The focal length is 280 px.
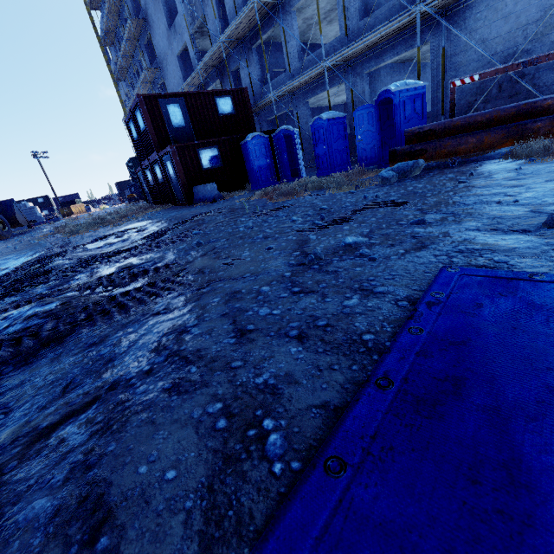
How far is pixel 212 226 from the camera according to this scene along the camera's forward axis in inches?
238

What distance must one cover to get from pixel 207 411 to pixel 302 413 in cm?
42

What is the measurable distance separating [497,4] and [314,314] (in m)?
12.2

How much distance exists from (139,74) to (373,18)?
35.0 metres

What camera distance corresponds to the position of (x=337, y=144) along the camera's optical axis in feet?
38.3

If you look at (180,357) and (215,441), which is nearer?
(215,441)

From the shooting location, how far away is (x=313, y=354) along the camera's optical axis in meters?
1.40

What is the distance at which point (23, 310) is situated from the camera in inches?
133

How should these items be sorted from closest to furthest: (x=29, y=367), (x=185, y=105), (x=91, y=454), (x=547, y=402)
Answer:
1. (x=547, y=402)
2. (x=91, y=454)
3. (x=29, y=367)
4. (x=185, y=105)

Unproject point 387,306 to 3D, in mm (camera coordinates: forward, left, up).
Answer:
(1659, -661, -179)

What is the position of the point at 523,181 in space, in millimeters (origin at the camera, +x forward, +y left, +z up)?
(3869, -3440, 1336)

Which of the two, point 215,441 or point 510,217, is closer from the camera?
point 215,441

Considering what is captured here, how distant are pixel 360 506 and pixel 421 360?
0.64 metres

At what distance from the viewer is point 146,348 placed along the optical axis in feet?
6.18

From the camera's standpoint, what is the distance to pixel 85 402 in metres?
1.58

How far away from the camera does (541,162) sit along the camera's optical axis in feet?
15.6

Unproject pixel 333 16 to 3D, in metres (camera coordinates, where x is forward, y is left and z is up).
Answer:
(16.66, -3.41, 15.64)

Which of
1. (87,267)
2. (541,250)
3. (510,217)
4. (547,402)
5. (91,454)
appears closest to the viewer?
(547,402)

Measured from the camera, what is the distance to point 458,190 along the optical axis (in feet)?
13.7

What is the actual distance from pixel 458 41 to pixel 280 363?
12.9 metres

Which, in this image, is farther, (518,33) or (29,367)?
(518,33)

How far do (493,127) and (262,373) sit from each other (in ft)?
26.6

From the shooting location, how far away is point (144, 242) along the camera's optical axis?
6.20 m
